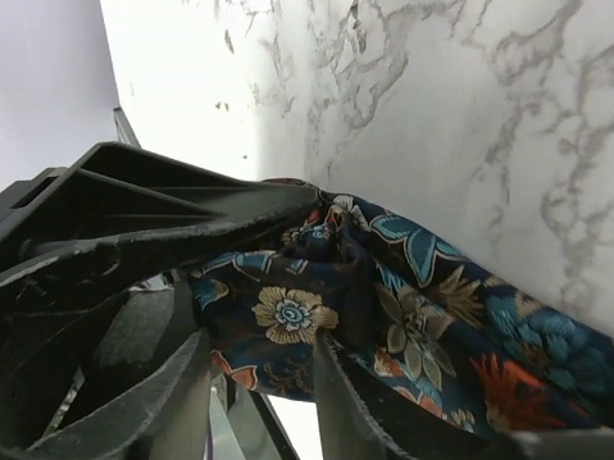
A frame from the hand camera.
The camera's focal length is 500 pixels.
(1) In which direction and by how much should the end effector translate sideways to align with the flowered fabric seen at <472, 350>? Give it in cm. Answer in a sentence.
Solution: The lateral offset of the flowered fabric seen at <472, 350> from the gripper fingertips is 4.7 cm to the right.
